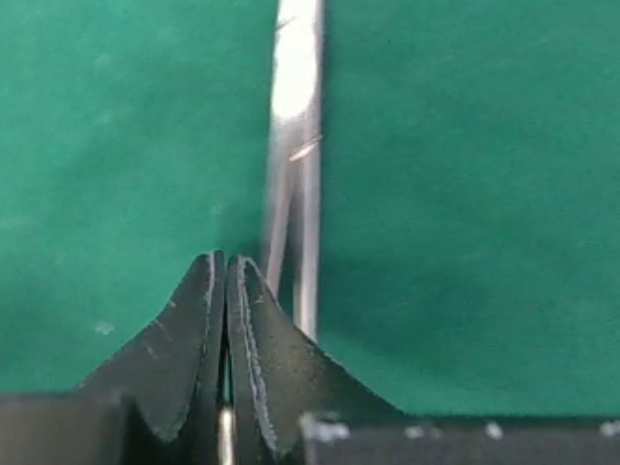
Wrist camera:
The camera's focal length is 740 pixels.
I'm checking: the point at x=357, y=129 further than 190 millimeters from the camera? No
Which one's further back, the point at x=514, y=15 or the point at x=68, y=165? point at x=68, y=165
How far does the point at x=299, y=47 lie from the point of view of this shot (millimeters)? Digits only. 130
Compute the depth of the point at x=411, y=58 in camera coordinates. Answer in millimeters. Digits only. 126
